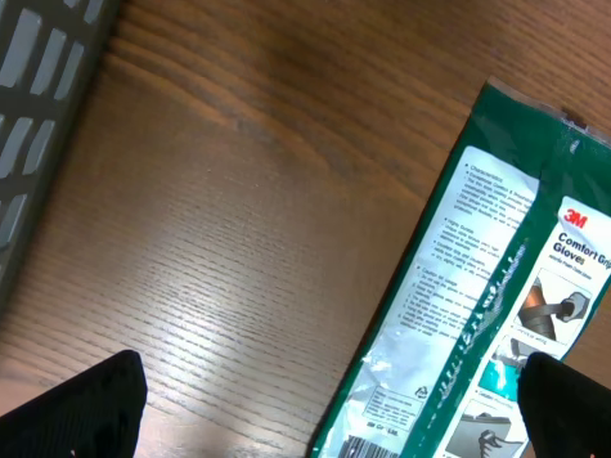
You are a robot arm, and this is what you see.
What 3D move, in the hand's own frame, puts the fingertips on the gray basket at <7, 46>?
left: 4.1 in / up: 2.6 in / forward: 3.0 in
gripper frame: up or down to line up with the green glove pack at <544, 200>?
down
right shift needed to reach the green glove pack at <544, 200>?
yes
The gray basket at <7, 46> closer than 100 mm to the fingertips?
no
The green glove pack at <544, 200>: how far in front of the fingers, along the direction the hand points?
6.5 in
